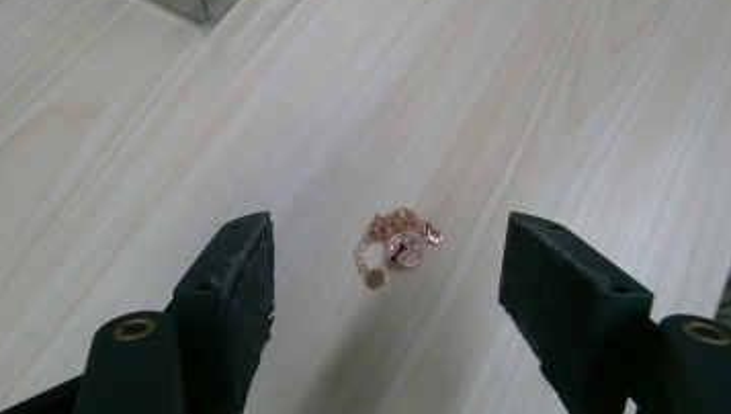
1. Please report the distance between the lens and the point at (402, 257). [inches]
Depth: 6.1 in.
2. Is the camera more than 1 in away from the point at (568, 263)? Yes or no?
yes
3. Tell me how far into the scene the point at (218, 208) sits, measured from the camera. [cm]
Somewhere near 16.2 cm.
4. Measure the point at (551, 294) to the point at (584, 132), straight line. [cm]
Around 11.2 cm, point to point.
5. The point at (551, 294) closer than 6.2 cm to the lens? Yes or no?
no
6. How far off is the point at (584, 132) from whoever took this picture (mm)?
Around 175 mm.
